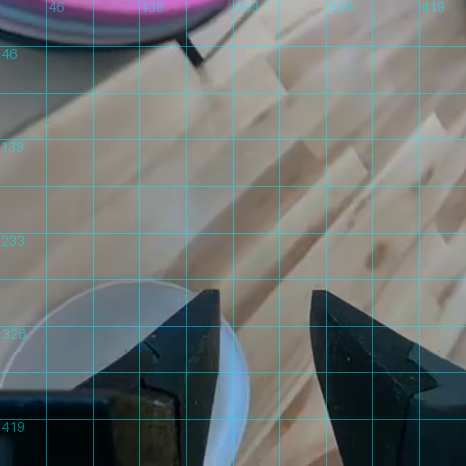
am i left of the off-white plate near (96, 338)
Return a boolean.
false
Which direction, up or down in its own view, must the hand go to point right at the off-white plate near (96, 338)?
down
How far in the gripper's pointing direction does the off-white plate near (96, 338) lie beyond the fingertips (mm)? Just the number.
173
